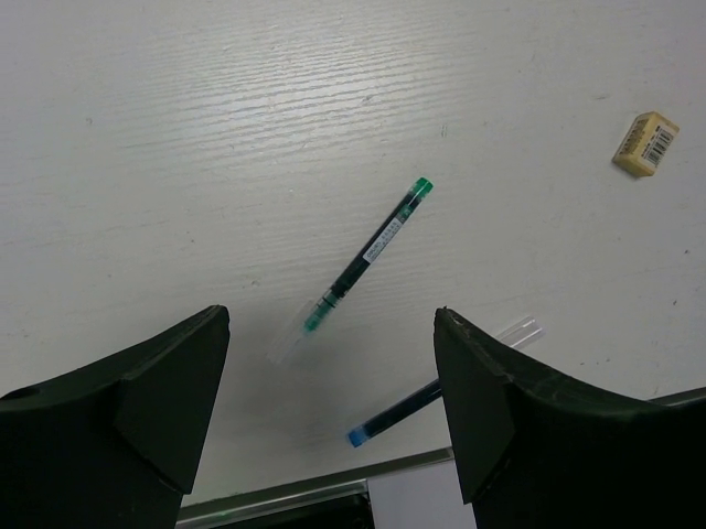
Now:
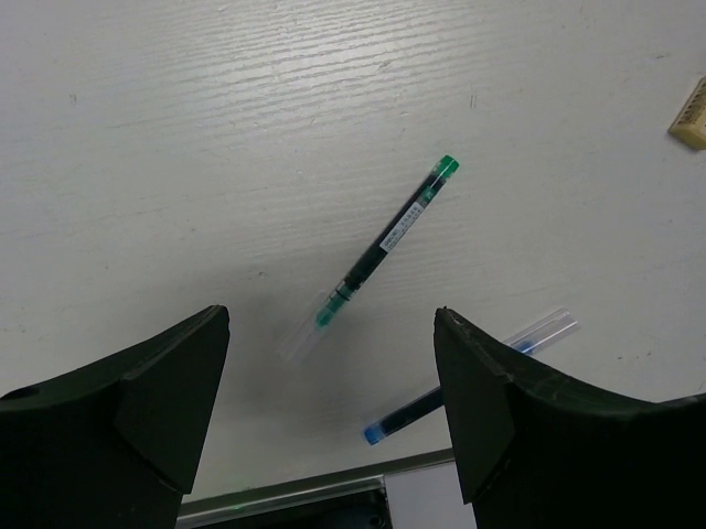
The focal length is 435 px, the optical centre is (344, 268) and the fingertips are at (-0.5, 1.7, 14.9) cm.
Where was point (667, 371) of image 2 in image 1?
[626, 376]
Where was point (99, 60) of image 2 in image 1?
[114, 88]
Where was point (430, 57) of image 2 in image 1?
[407, 93]
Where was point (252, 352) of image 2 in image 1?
[243, 356]
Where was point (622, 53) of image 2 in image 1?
[570, 94]
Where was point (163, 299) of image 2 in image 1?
[161, 305]
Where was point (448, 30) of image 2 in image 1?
[421, 71]
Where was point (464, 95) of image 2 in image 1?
[437, 126]
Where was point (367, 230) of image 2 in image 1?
[351, 243]
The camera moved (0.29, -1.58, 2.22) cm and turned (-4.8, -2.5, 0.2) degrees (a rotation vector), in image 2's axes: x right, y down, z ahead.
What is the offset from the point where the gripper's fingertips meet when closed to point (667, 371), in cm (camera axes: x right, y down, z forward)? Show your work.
In image 1: (626, 376)
Lens distortion: small
Corrected for the turn = (626, 376) rotated by (4.8, 2.5, -0.2) degrees = (649, 340)
Shift in y = 340 - 371 = -31 px
Pixels from centre = 340 - 268 = 72 px
Depth = (focal length × move down - pixels from centre × move ahead) / shift = (435 × (-1.58) - 72 × 2.22) / (-31) = (-687.3 - 159.84) / (-31) = -847.14 / (-31) = 27.3 cm
Right of the camera ≈ 20.6 cm
Down from the camera ≈ 6.6 cm
From the fingertips = (right, down, depth) - fingertips = (20.6, 6.6, 27.3) - (-0.5, 1.7, 14.9) = (21.1, 4.9, 12.4) cm
Would the fingertips close on that exact spot? no
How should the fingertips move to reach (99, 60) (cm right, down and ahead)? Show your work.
In image 1: (114, 88)
Lens distortion: small
Corrected for the turn = (114, 88) rotated by (4.8, 2.5, -0.2) degrees = (129, 49)
Shift in x = 129 - 99 = 30 px
Pixels from centre = 129 - 344 = -215 px
Depth = (focal length × move right - pixels from centre × move ahead) / shift = (435 × 0.29 - (-215) × 2.22) / 30 = (126.15 - (-477.3)) / 30 = 603.45 / 30 = 20.1 cm
Right of the camera ≈ -11.5 cm
Down from the camera ≈ -9.8 cm
From the fingertips = (right, down, depth) - fingertips = (-11.5, -9.8, 20.1) - (-0.5, 1.7, 14.9) = (-11.0, -11.5, 5.2) cm
Would the fingertips close on that exact spot? no
